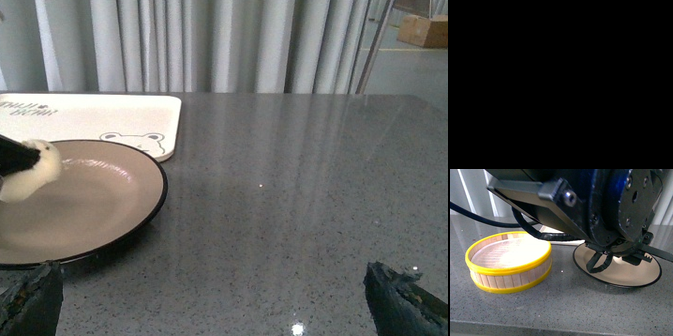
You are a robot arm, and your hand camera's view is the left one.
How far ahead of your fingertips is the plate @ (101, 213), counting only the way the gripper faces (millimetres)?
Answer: 238
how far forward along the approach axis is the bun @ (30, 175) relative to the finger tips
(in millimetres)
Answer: 217
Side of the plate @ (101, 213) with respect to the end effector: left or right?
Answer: left
